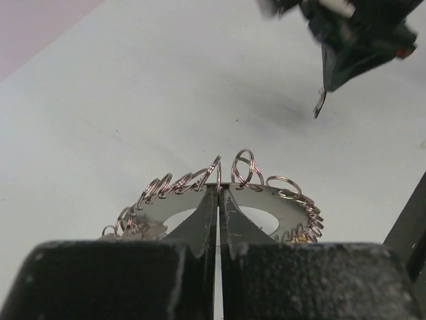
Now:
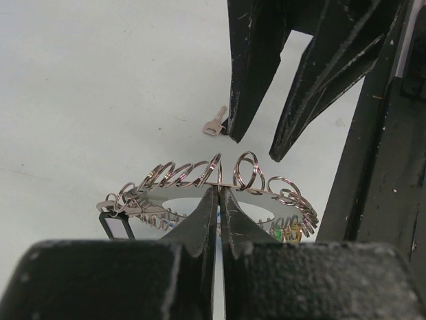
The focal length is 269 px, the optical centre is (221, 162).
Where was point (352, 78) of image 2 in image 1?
moved
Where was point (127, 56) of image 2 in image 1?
[218, 48]
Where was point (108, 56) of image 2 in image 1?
[202, 46]
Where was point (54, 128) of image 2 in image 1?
[145, 103]
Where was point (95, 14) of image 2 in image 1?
[197, 7]
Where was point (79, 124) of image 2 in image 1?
[166, 103]
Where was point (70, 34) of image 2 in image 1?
[172, 23]
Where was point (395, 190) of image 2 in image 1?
out of view
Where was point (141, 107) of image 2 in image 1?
[222, 97]
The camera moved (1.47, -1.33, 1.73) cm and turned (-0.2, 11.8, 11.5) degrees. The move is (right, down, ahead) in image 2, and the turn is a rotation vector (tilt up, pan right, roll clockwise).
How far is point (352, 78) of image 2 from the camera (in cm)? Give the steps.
Match in image 1: it moved, so can't triangulate
Depth ≈ 14.2 cm
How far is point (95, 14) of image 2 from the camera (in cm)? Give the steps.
Match in image 1: (197, 7)
Lens distortion: small
Corrected for the turn = (197, 7) rotated by (0.2, -11.8, -11.5) degrees = (107, 11)
Parallax in x = 107 − 95 = 12 px
Pixels from centre = 107 − 221 = -114 px
Depth = (focal length × move right − pixels from centre × move ahead) / parallax = (269 × 1.47 − (-114) × 1.73) / 12 = (395.43 − (-197.22)) / 12 = 592.65 / 12 = 49.4 cm
